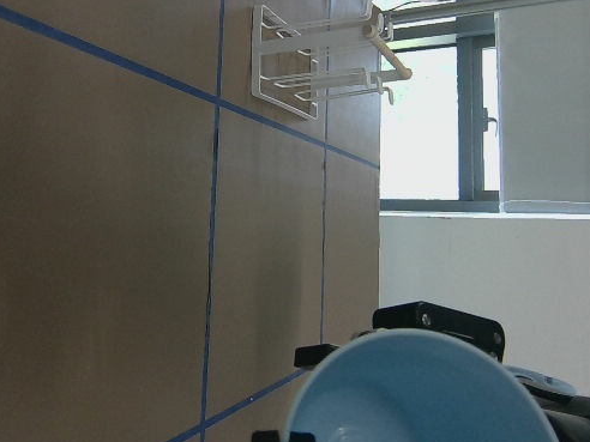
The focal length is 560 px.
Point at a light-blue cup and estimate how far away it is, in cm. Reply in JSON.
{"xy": [399, 388], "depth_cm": 25.1}
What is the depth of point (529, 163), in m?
2.36
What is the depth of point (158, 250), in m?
0.60
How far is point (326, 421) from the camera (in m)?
0.25
